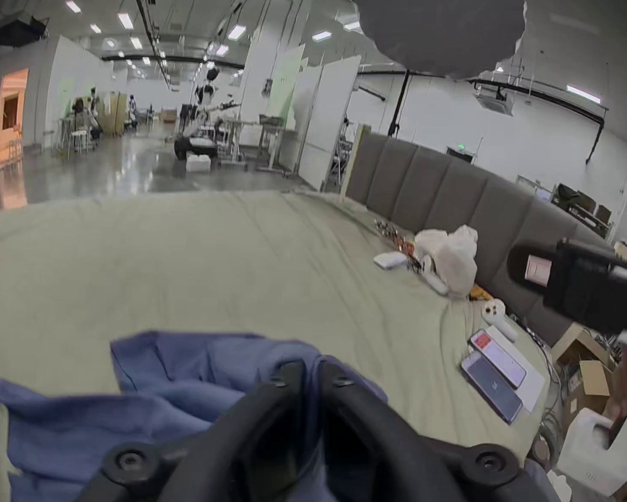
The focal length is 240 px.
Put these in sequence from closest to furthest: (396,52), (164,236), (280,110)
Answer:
(164,236) < (396,52) < (280,110)

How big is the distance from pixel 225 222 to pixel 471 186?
0.777m

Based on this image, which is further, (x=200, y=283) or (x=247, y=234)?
(x=247, y=234)

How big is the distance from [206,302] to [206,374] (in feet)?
0.474

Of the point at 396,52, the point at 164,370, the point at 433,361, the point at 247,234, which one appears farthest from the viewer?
the point at 396,52

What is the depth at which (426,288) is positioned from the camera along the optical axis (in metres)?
0.583

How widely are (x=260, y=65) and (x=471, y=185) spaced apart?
563.0cm

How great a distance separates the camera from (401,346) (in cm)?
38.4

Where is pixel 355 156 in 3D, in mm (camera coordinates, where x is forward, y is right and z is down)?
(1109, 201, -455)

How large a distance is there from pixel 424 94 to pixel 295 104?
543.8 cm

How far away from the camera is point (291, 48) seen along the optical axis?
4359 mm

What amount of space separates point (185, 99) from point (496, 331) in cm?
718.9

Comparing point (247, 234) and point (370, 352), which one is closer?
point (370, 352)

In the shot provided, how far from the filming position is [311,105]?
9.949 feet

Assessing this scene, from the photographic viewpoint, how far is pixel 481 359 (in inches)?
14.87

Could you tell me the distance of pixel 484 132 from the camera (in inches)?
196.44

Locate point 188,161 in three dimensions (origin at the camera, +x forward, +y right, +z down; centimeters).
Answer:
(278.3, -163.4, -118.0)

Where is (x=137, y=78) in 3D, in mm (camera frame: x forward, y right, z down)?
(4047, -4430, -4426)

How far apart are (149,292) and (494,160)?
722.6cm

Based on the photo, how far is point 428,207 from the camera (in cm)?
82.4

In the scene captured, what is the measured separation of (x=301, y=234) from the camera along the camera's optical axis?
685 millimetres

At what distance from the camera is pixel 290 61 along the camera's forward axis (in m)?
3.136

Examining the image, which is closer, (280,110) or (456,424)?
(456,424)
